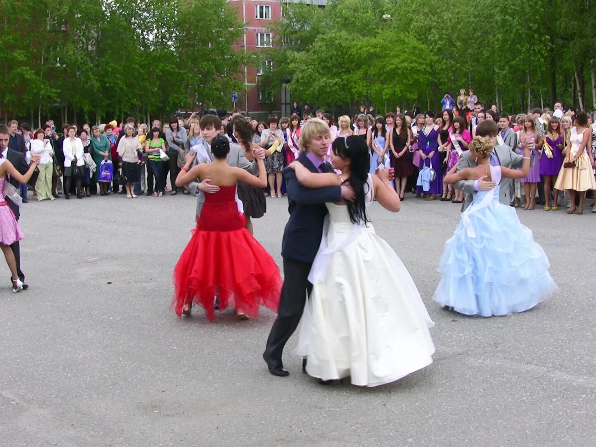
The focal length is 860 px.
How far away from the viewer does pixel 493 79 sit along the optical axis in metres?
53.5

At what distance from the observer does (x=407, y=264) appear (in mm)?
10571

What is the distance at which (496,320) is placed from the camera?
7704 millimetres

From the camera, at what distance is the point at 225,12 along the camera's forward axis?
7387 centimetres

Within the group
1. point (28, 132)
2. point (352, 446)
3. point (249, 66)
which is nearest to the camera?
point (352, 446)

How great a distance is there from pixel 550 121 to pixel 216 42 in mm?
58868

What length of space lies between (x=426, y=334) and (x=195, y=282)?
2.61m

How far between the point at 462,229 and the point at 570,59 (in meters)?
36.1

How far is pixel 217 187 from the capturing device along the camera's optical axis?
7730mm

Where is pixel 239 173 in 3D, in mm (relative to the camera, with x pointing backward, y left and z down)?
(-7640, 525, -444)

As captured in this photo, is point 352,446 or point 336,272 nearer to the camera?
point 352,446

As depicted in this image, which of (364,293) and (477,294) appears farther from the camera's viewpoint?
(477,294)

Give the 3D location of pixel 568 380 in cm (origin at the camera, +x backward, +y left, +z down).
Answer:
(-587, -185, 107)

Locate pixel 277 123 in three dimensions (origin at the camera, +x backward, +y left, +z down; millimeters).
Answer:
(-20531, 490, -2399)

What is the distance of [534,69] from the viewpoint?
45444mm

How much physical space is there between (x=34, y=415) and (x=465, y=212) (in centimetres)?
454

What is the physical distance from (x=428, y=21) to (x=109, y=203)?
43.0m

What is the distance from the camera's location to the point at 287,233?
5.99 meters

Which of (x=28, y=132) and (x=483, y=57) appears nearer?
(x=28, y=132)

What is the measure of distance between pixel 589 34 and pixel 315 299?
121ft

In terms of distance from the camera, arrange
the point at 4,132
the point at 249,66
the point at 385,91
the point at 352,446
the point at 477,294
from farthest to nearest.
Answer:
the point at 249,66 → the point at 385,91 → the point at 4,132 → the point at 477,294 → the point at 352,446

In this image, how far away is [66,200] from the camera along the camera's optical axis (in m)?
19.8

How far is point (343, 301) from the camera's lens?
5688 mm
